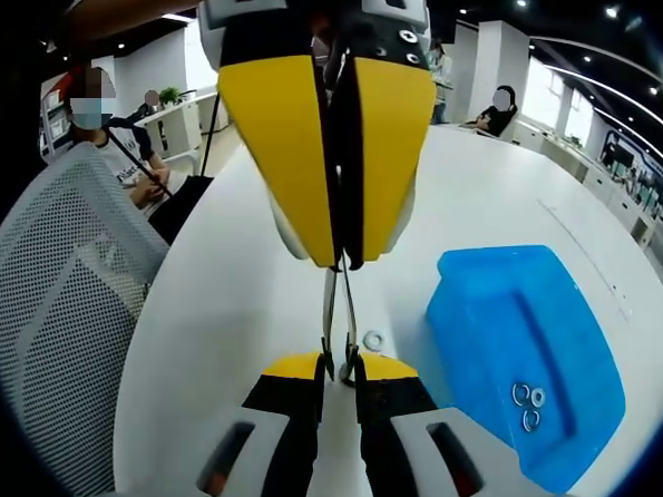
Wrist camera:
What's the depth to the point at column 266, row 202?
10.6 inches.
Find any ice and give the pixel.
Not found.
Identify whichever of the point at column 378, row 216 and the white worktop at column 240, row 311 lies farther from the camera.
The white worktop at column 240, row 311.
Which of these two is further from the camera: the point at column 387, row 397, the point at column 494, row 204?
The point at column 494, row 204.
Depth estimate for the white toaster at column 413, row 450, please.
Not in the image.
